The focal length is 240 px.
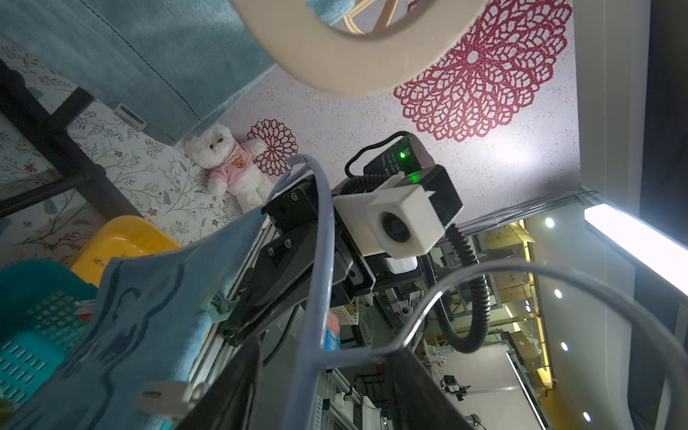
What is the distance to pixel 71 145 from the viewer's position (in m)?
0.397

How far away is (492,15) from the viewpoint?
565 mm

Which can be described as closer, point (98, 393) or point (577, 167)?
point (98, 393)

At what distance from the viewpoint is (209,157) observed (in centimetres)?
63.9

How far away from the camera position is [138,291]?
220mm

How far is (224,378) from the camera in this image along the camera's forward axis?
7.0 cm

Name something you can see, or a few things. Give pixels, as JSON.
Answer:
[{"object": "mint-green clothespin", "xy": [216, 305]}]

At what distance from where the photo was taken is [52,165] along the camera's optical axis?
1.252ft

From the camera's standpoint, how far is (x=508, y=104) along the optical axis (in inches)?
25.63

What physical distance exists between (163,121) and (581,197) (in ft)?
3.538

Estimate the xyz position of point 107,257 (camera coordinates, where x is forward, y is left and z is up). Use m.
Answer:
(0.409, 0.373, -0.070)

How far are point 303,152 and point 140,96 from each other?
0.487 metres

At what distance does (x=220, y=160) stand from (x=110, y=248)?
314 mm

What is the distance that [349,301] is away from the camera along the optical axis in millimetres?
172

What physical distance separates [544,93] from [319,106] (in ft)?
1.965

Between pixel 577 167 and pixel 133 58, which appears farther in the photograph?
pixel 577 167

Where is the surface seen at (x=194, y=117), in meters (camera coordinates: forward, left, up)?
(0.303, 0.167, 0.112)

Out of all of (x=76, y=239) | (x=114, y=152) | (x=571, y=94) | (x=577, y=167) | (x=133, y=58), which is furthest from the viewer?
(x=577, y=167)
